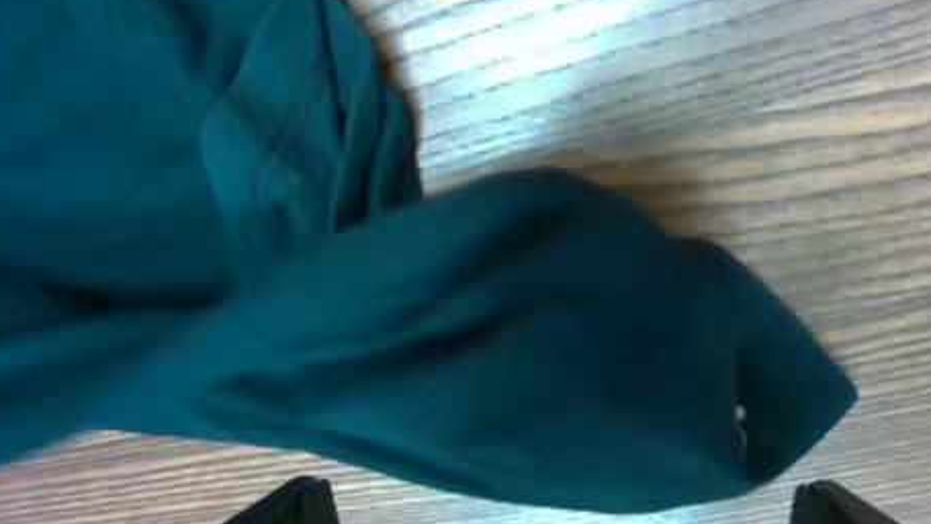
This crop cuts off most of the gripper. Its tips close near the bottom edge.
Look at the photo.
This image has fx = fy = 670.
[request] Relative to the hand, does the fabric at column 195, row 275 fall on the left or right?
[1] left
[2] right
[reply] [1] left
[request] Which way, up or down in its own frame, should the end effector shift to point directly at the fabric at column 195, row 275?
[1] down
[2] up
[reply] [1] down
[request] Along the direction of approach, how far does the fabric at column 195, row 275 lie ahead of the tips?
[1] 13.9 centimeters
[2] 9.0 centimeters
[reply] [1] 13.9 centimeters
